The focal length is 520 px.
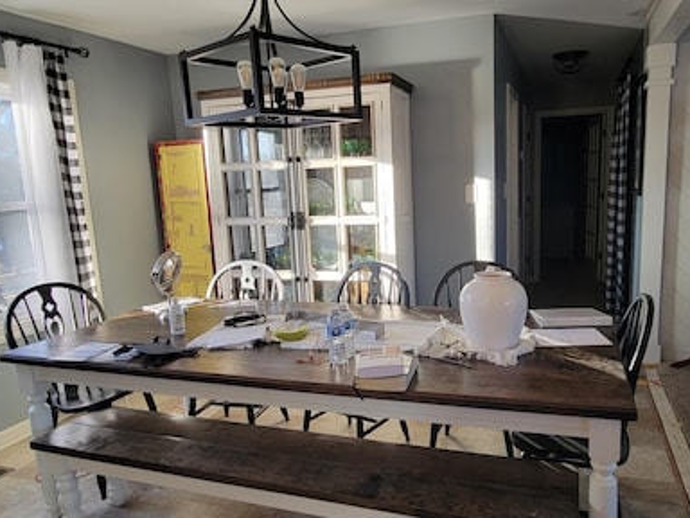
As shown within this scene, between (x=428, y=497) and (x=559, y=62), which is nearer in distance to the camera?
(x=428, y=497)

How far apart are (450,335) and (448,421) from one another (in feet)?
1.42

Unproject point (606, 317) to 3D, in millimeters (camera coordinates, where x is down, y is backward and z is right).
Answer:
(217, -1834, 970)

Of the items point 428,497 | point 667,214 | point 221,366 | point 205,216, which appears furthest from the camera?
point 205,216

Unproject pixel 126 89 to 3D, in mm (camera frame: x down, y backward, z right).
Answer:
(-1124, -3654, -1423)

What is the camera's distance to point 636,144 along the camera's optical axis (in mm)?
3336

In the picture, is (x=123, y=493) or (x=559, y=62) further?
(x=559, y=62)

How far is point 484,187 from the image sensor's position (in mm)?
3170

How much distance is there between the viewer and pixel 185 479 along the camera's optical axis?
1773mm

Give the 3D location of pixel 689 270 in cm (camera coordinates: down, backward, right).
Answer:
(7, -307, 218)

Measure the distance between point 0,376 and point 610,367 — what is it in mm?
3015

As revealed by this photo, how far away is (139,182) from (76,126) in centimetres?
56

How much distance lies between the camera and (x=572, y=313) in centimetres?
196

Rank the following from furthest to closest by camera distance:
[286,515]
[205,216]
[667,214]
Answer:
[205,216] > [667,214] > [286,515]

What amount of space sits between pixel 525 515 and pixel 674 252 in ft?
8.14

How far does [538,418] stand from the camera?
1.34 metres

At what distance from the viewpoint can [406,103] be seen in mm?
3228

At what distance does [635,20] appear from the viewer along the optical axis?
3.02 metres

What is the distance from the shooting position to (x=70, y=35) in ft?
10.9

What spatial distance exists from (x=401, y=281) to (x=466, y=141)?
1.19m

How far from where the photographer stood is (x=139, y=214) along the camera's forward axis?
12.4 feet

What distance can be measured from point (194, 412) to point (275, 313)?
0.78 metres
